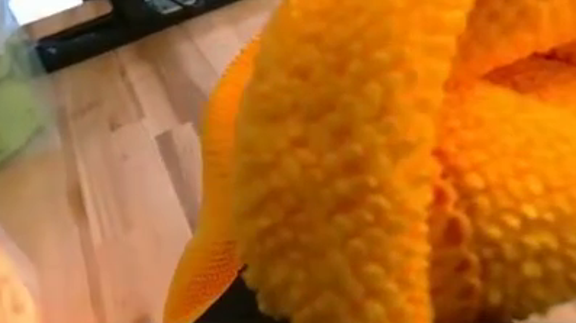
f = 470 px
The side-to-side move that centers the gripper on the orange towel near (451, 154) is 12 mm right.
